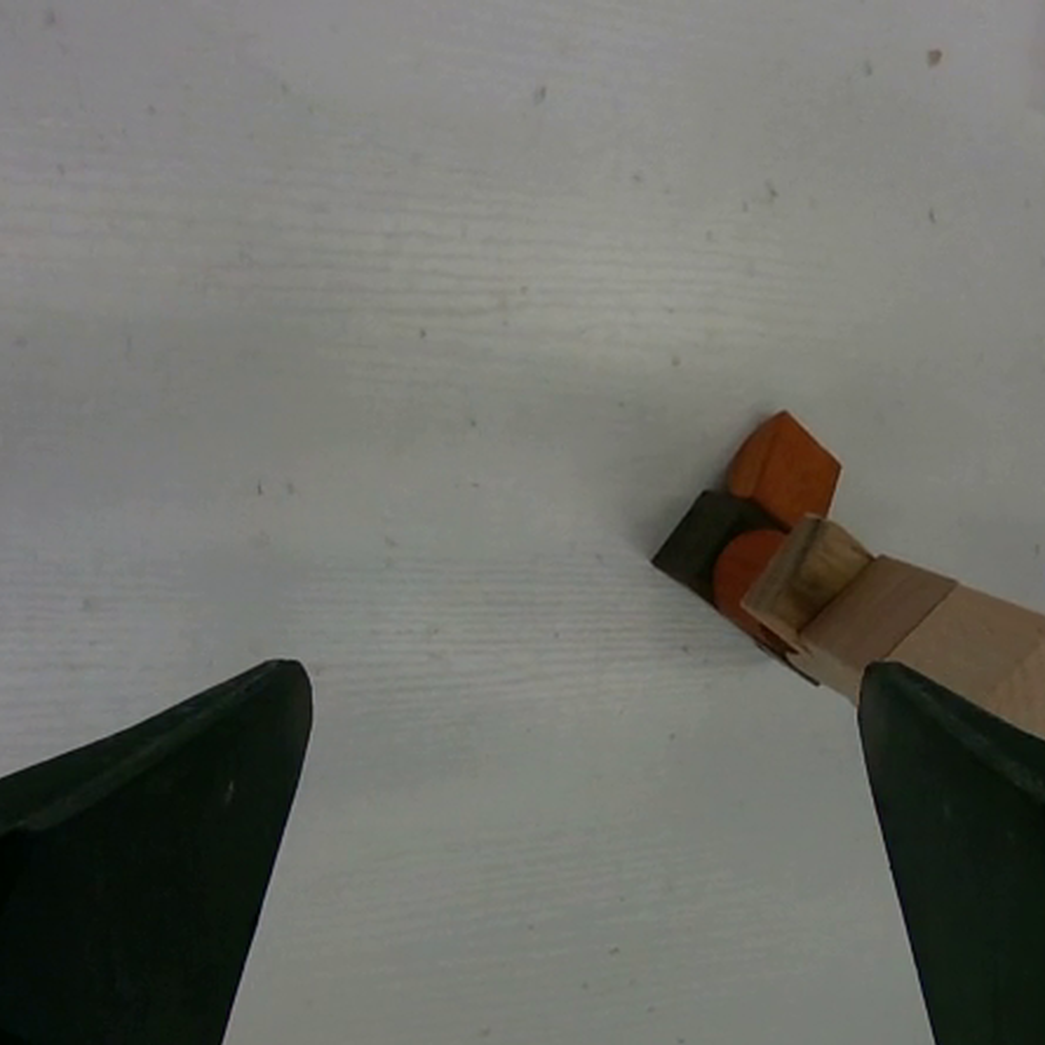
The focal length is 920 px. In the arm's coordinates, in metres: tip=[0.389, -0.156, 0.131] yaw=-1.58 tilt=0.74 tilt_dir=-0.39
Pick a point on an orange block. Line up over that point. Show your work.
Orange block: pixel (785, 470)
Spot straight below the gripper: (445, 585)
Error right in the picture: about 0.101 m
Error up in the picture: about 0.034 m
Picture right, in the arm's axes = (cos(yaw), sin(yaw)) = (cos(-1.58), sin(-1.58)) = (-0.009, -1.000)
Picture up, in the arm's axes = (-sin(yaw), cos(yaw)) = (1.000, -0.009)
Move = error right * picture right + error up * picture up = 0.101 * (-0.009, -1.000) + 0.034 * (1.000, -0.009) = (0.033, -0.101) m
Goal = tip + move = (0.389, -0.156) + (0.033, -0.101) = (0.422, -0.257) m
Distance to move = sqrt(0.033^2 + (-0.101)^2) = 0.106 m
Lined up to begin with (within 0.02 m)? 0.106 >= 0.02, so no
